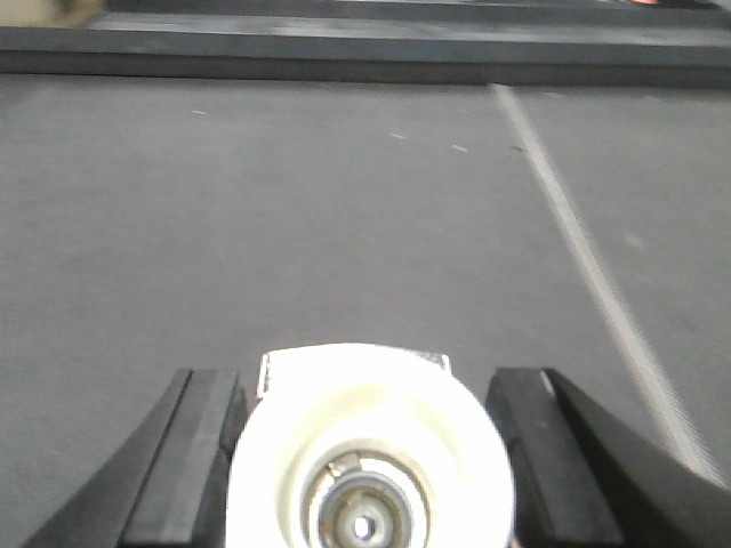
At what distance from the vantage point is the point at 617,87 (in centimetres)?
102.4

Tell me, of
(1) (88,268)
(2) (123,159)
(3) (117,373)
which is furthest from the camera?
(2) (123,159)

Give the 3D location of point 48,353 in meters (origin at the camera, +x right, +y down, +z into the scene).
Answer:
(-0.293, 0.090, 0.529)

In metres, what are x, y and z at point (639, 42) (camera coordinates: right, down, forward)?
(0.483, -0.376, 1.005)

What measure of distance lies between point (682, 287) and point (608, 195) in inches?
7.04

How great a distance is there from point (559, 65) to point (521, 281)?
0.538m

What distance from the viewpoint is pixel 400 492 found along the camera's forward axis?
96 mm

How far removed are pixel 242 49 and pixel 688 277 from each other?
2.405ft

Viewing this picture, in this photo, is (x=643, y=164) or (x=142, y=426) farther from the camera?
(x=643, y=164)

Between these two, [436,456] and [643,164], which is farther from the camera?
[643,164]

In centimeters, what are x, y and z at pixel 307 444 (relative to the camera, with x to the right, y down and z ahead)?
(-1.0, 3.3, 9.8)

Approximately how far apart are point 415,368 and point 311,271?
0.526 metres

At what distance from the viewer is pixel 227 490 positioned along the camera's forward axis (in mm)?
90

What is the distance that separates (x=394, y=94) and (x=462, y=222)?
1.149 feet

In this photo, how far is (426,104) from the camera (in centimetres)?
94.0

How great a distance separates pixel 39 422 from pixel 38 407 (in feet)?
0.057

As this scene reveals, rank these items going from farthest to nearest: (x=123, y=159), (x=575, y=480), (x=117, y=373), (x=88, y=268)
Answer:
(x=123, y=159)
(x=88, y=268)
(x=117, y=373)
(x=575, y=480)

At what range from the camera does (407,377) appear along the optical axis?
0.343 ft

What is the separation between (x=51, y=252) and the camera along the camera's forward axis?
2.066 ft

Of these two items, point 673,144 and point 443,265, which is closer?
point 443,265

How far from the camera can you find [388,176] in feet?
2.551

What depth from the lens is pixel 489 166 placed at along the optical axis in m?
0.810

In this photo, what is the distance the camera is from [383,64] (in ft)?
3.185
